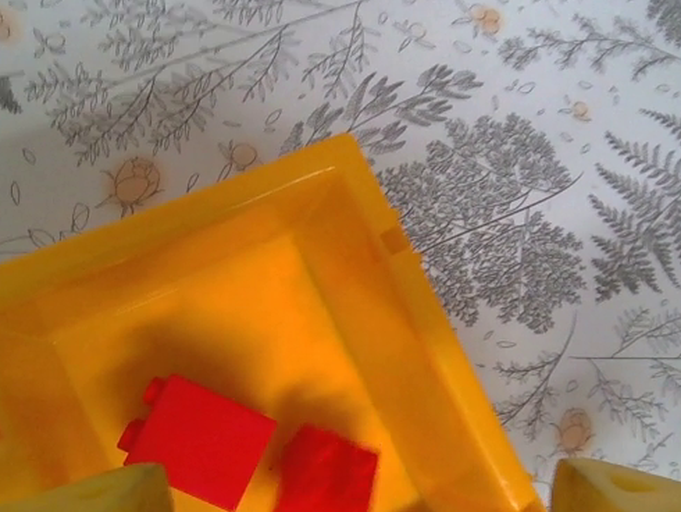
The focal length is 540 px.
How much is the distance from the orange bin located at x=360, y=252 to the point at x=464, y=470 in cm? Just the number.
7.5
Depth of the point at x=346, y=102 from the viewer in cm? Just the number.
24.9
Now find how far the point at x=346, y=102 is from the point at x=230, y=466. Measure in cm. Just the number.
16.2
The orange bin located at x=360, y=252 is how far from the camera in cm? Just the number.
16.5
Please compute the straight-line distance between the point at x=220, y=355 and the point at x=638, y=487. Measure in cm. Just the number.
16.1
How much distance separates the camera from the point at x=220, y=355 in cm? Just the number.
20.9
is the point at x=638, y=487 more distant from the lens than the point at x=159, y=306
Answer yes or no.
no
